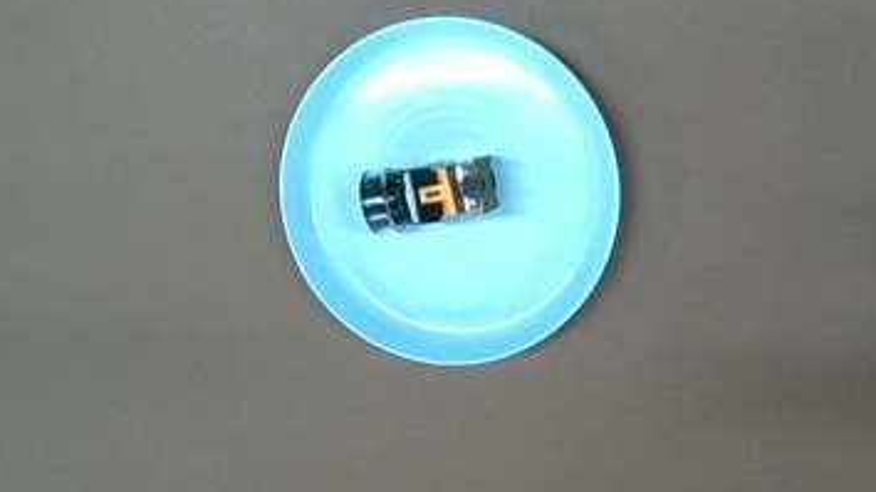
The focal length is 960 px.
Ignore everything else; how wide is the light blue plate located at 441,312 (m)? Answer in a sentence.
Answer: The light blue plate located at 441,312 is approximately 0.186 meters in width.
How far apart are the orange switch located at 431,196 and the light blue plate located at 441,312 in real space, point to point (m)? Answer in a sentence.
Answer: The actual distance between the orange switch located at 431,196 and the light blue plate located at 441,312 is close to 0.072 meters.
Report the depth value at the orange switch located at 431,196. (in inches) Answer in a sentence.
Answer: The distance from the camera to the orange switch located at 431,196 is 19.4 inches.
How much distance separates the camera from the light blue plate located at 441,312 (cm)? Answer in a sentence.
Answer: From the viewpoint of this photo, the light blue plate located at 441,312 is 53.1 centimeters away.
